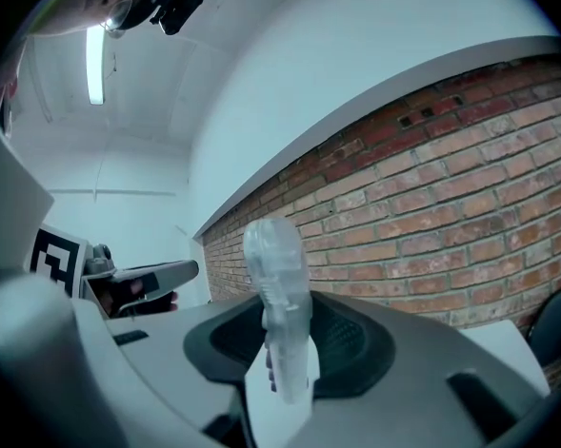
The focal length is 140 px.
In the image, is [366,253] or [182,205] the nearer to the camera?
[366,253]

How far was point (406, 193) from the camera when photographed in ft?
1.010

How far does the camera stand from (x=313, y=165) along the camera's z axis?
1.763 feet

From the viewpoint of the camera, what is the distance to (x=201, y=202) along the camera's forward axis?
134.4 cm

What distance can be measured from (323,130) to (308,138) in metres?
0.056

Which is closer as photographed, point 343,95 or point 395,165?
point 343,95

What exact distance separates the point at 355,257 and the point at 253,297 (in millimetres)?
424

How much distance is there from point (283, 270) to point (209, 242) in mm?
1812

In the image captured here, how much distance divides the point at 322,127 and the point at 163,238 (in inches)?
88.86

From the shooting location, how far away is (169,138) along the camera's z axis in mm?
1891

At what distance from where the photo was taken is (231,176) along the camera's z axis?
2.550 ft

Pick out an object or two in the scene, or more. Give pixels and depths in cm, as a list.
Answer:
- calculator [279, 293]: 8.9 cm

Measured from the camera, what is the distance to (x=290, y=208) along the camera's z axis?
0.640m

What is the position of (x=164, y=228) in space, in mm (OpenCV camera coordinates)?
(-1635, 73, 1740)

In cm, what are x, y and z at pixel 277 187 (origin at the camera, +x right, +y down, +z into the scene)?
(-1.5, -18.0, 70.2)

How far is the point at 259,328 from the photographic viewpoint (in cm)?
8.8

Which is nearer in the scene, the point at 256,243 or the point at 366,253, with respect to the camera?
the point at 256,243

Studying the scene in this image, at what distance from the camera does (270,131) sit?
20.30 inches
